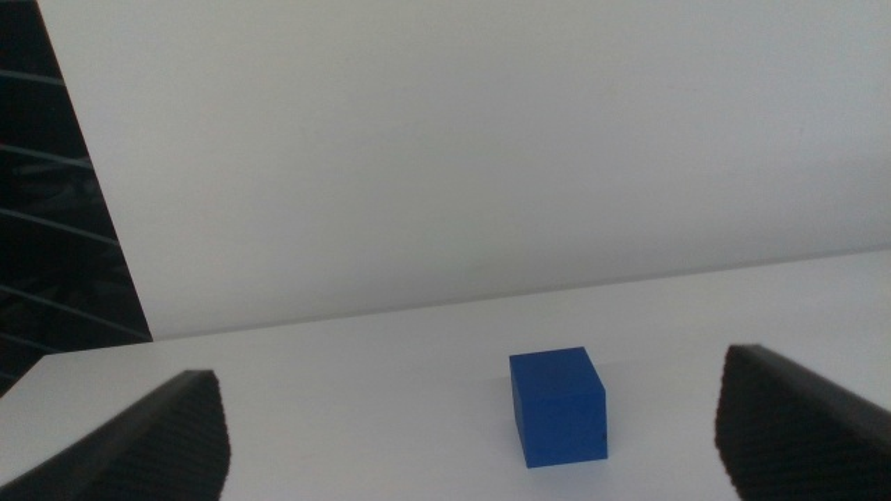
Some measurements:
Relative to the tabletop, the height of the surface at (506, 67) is 20.6 centimeters.
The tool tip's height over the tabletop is 20.9 centimeters.
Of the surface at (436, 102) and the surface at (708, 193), the surface at (708, 193) is lower.
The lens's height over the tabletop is 28.3 centimeters.
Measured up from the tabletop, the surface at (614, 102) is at 16.3 centimeters.
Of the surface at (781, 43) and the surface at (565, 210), the surface at (781, 43) is higher.
